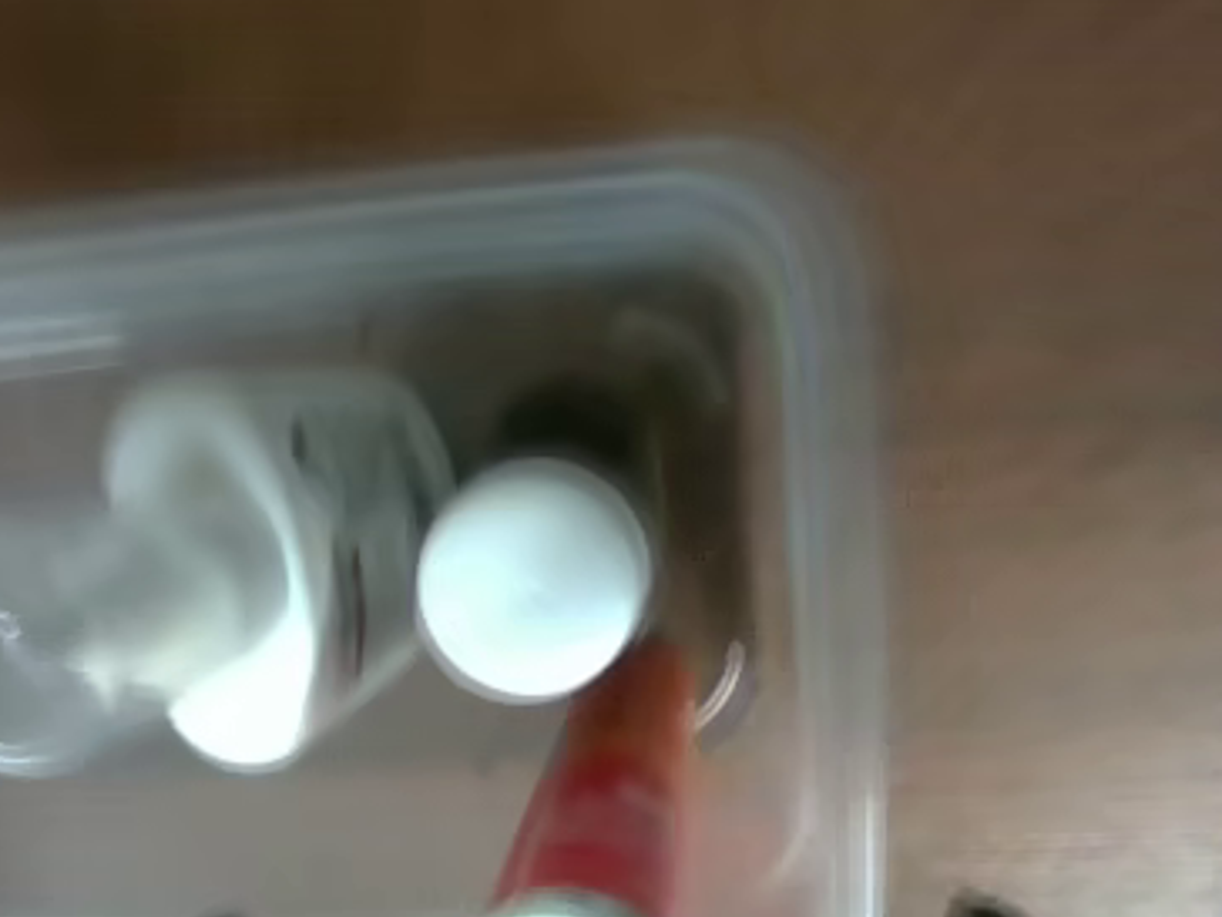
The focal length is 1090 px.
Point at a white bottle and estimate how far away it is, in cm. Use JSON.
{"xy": [293, 448], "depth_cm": 17.4}
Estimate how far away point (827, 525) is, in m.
0.251
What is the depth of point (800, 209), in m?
0.239
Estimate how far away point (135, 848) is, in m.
0.295
